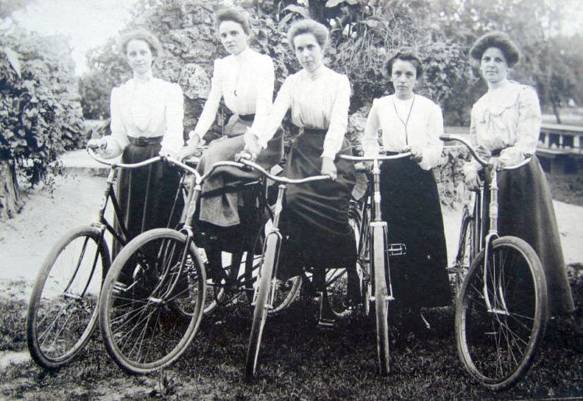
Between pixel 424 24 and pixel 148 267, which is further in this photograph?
pixel 424 24

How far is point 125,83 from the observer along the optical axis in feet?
11.1

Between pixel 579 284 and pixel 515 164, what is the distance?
1.39 meters

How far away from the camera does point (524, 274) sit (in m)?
2.98

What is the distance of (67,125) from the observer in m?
3.63

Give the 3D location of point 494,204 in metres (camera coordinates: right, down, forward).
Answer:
(1.10, 0.02, 2.79)

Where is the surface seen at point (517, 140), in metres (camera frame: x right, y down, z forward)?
(1.34, -0.36, 3.04)

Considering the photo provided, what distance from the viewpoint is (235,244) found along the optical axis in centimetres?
320

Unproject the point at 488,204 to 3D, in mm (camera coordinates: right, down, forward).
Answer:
(1196, 21, 3121)

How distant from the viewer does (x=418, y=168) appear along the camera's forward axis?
322 centimetres

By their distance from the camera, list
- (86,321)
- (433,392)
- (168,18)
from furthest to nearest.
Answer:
(168,18) → (86,321) → (433,392)

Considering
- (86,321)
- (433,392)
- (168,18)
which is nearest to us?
(433,392)

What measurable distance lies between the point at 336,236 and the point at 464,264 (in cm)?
96

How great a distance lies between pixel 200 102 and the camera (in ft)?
12.6

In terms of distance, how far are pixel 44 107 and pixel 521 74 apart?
318 cm

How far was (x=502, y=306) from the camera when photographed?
9.37 ft

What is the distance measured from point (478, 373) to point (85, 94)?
2980mm

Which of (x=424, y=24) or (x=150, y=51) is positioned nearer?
(x=150, y=51)

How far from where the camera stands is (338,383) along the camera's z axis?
8.80 feet

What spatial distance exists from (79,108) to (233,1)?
137 centimetres

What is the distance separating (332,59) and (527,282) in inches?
89.0

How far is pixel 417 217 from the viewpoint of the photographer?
3270 millimetres

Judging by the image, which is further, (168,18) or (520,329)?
(168,18)
